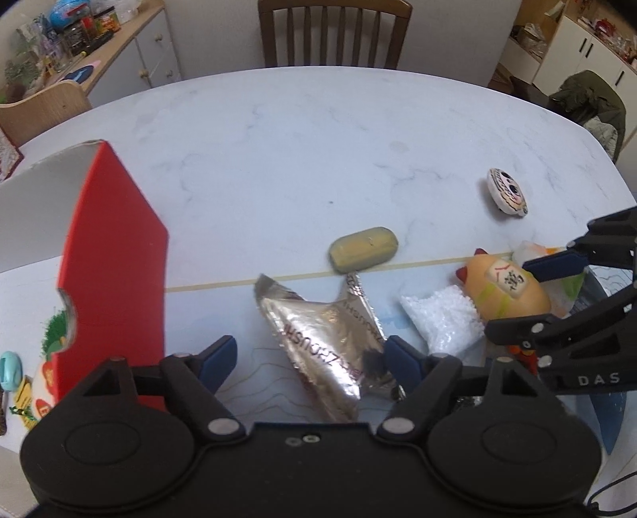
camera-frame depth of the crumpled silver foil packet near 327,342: 14 centimetres
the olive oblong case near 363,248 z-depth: 21 centimetres
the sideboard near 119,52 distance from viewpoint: 39 centimetres
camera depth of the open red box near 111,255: 14 centimetres
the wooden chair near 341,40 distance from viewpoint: 74 centimetres
